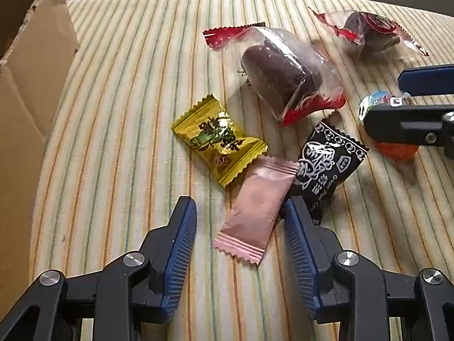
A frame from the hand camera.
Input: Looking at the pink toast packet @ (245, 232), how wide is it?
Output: about 1.9 centimetres
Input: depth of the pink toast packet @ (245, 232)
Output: about 11.6 centimetres
